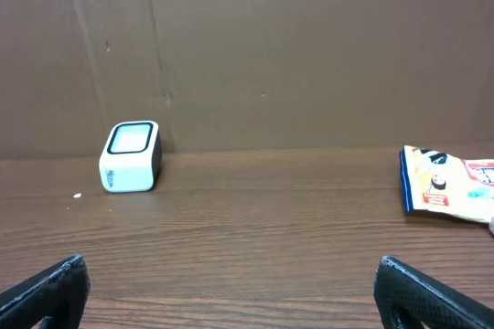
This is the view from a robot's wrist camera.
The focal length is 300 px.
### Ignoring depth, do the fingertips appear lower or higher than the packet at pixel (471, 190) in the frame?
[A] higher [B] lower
B

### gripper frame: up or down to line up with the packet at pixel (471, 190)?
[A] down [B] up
A

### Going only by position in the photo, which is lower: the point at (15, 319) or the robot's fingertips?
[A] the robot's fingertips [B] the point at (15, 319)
B

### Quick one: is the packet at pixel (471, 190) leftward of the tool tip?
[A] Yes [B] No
B

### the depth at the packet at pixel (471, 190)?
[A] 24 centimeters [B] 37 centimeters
B

